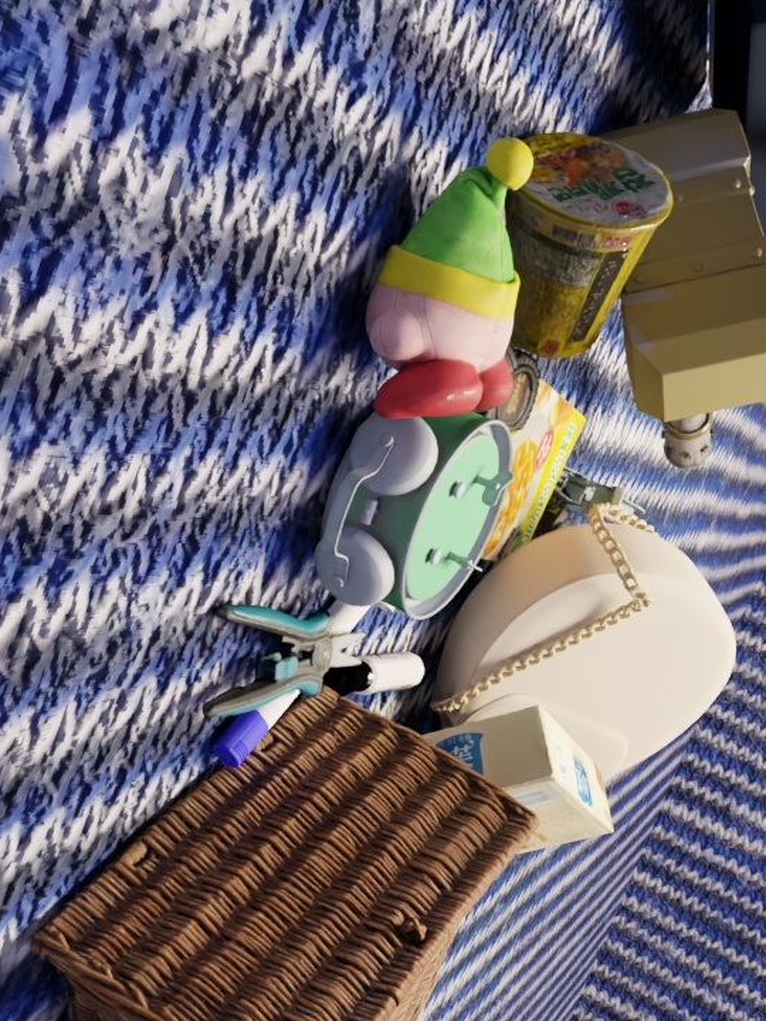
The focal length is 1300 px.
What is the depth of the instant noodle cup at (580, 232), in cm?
77.6
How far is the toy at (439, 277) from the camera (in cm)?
66.8
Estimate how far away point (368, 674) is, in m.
0.84
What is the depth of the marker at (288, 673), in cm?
74.9
